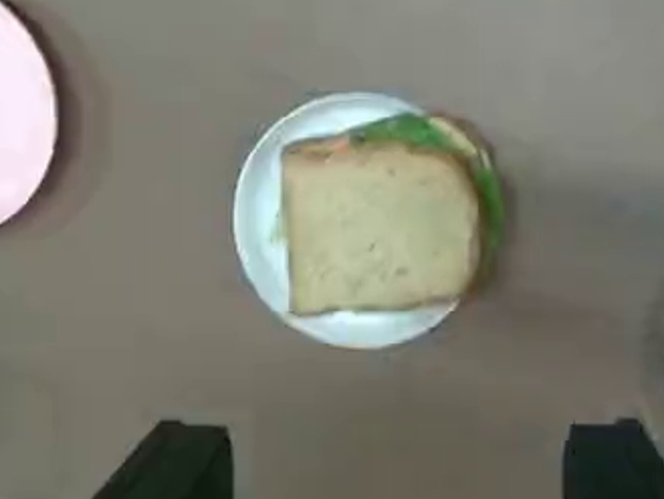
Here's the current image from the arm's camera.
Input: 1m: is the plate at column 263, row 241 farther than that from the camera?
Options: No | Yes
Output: No
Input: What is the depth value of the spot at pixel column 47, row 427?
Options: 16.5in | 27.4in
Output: 27.4in
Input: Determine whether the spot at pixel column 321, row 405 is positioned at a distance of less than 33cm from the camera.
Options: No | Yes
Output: No
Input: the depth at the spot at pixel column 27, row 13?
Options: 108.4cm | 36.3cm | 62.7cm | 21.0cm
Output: 62.7cm
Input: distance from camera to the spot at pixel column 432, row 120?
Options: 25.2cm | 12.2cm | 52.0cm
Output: 52.0cm
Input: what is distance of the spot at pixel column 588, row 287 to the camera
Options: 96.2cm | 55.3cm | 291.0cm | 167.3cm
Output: 55.3cm
